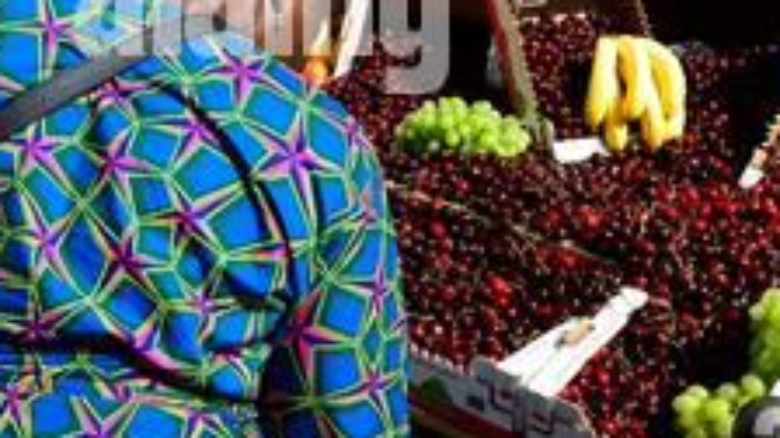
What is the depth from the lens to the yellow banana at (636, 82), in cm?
363.1
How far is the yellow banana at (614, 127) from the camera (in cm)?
361.8
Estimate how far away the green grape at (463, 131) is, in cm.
364.6
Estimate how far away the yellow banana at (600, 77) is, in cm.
365.8
